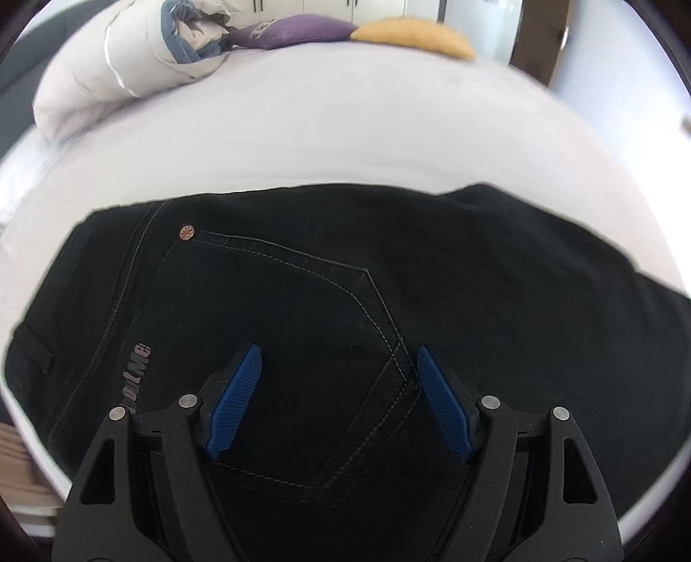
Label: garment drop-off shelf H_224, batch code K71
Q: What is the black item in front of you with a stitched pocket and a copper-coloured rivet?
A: It is a pair of black denim jeans or similar trousers.
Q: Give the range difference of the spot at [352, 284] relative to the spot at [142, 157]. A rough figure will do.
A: -165 mm
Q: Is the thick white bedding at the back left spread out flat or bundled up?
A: It is bundled up.
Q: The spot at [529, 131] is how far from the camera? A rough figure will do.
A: 381 mm
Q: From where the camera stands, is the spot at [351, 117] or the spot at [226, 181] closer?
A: The spot at [226, 181]
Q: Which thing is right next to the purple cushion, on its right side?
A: A yellow cushion is next to the purple one.
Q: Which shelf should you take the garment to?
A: Shelf H_224
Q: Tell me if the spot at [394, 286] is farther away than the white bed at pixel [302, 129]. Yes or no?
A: No
